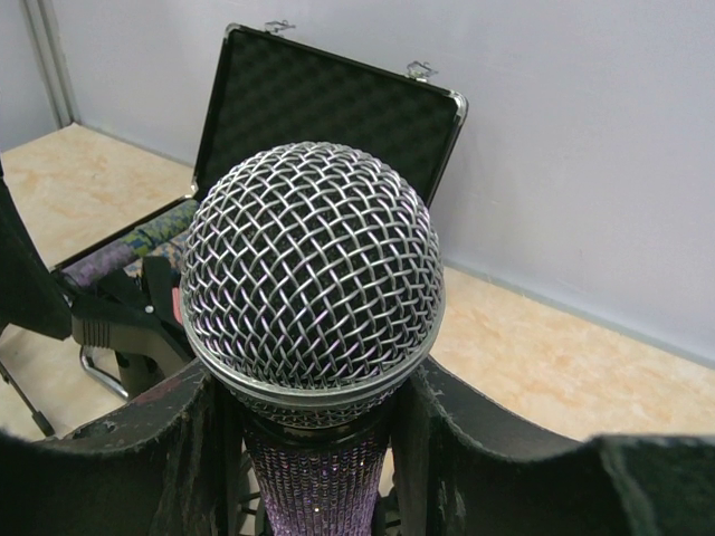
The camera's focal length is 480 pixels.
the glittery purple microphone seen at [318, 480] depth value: 11 centimeters
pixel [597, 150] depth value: 51 centimeters
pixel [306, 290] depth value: 8 centimeters
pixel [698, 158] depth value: 48 centimeters
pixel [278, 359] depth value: 8 centimeters
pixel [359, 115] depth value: 52 centimeters
